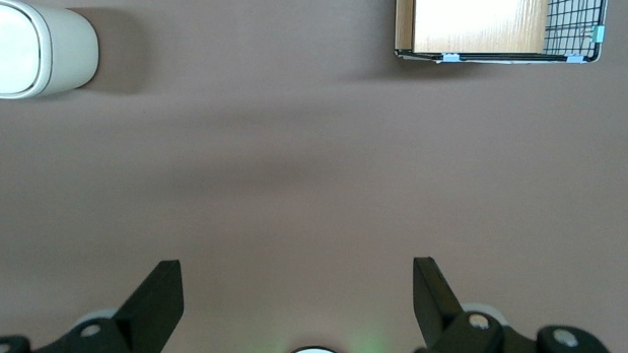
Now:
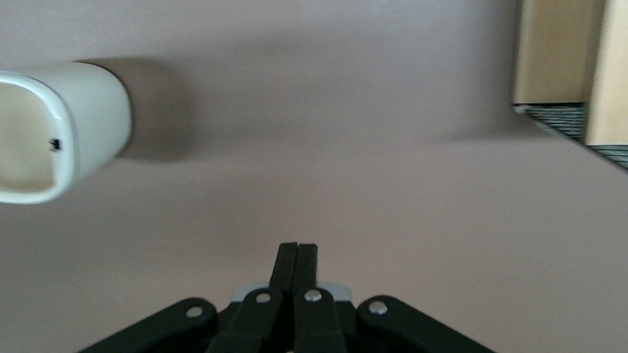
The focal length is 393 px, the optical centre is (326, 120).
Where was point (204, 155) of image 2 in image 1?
[156, 90]
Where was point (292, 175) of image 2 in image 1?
[225, 109]
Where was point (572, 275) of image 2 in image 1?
[451, 202]
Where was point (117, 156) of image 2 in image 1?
[83, 87]
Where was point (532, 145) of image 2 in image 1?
[412, 89]
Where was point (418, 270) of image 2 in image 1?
[327, 194]
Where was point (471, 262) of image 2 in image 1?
[369, 188]
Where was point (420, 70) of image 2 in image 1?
[325, 26]
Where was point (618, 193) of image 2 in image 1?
[481, 131]
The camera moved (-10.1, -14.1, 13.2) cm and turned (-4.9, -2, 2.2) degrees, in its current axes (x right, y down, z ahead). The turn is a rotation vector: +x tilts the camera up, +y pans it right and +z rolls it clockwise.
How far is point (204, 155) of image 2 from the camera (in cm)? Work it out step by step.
Same point in image 1: (156, 90)
Lens distortion: small
Without the rotation = (156, 90) rotated by (4.9, 2, -2.2) degrees = (169, 63)
Disparity in y = 63 - 155 = -92 px
Pixels from centre = 63 - 120 = -57 px
Depth = (focal length × move down - pixels from centre × move ahead) / disparity = (393 × (-14.1) - (-57) × 13.2) / (-92) = (-5541.3 - (-752.4)) / (-92) = -4788.9 / (-92) = 52.1 cm
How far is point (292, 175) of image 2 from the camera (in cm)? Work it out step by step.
Same point in image 1: (225, 109)
Lens distortion: small
Without the rotation = (225, 109) rotated by (4.9, 2, -2.2) degrees = (238, 79)
Disparity in y = 79 - 175 = -96 px
Pixels from centre = 79 - 120 = -41 px
Depth = (focal length × move down - pixels from centre × move ahead) / disparity = (393 × (-14.1) - (-41) × 13.2) / (-96) = (-5541.3 - (-541.2)) / (-96) = -5000.1 / (-96) = 52.1 cm
